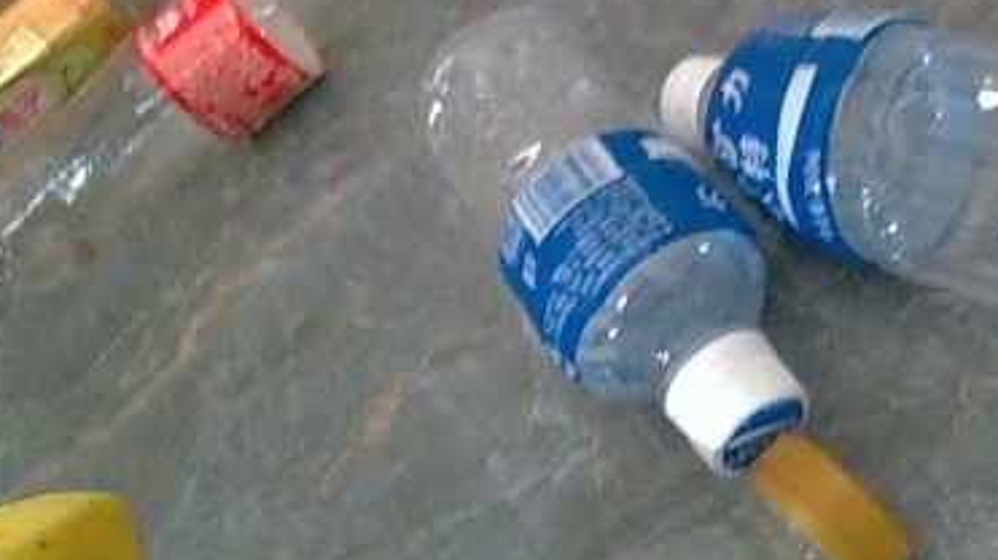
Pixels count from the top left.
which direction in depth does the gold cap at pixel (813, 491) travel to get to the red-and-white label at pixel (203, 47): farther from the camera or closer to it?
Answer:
farther
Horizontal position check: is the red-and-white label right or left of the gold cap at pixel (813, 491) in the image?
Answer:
left
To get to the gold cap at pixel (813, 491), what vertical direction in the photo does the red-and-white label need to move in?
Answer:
down
